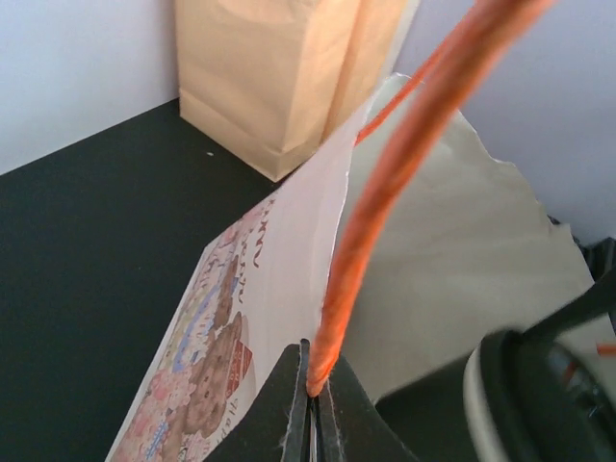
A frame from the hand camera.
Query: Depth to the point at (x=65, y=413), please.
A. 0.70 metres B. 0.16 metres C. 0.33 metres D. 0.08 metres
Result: C
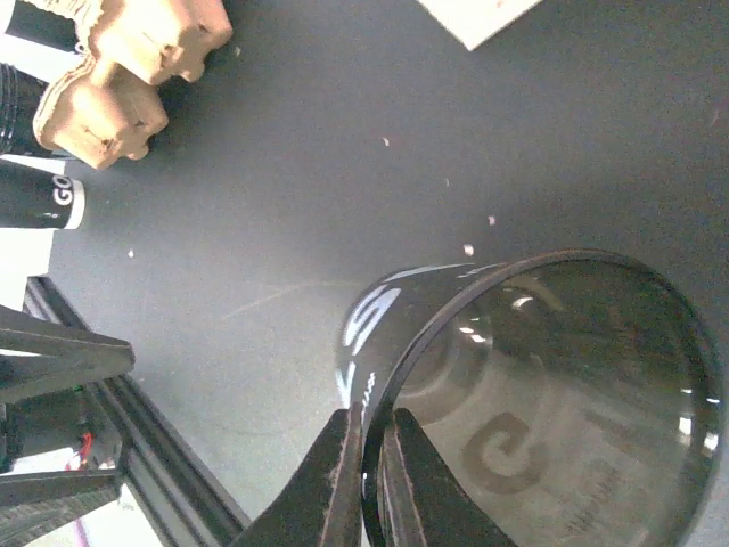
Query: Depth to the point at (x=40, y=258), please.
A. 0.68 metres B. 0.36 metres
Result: A
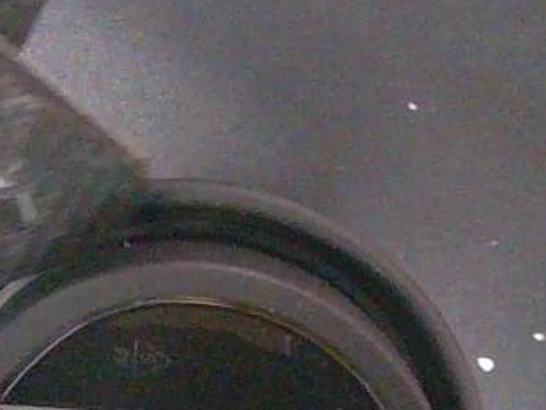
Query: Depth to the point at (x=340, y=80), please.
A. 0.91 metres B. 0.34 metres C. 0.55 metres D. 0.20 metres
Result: D
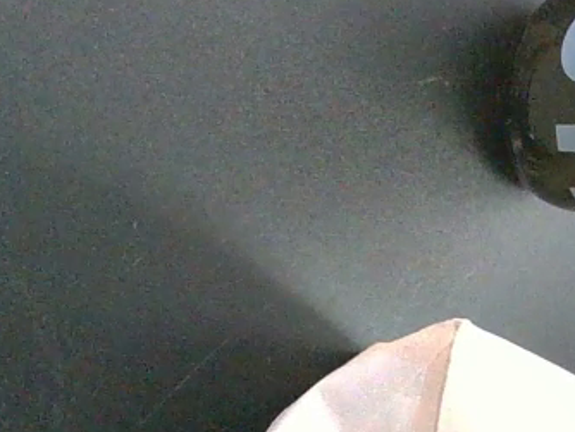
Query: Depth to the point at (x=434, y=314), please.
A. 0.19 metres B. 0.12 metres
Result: A
